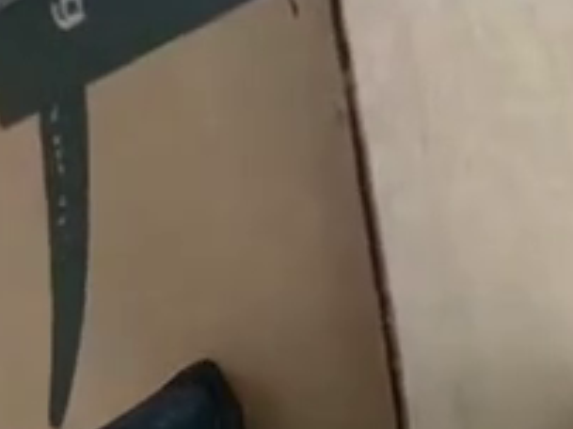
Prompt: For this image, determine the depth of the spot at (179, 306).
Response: 10.0cm

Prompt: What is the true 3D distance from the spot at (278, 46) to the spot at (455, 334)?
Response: 3.3cm

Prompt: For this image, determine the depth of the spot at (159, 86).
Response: 9.8cm

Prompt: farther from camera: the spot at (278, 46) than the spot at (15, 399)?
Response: No

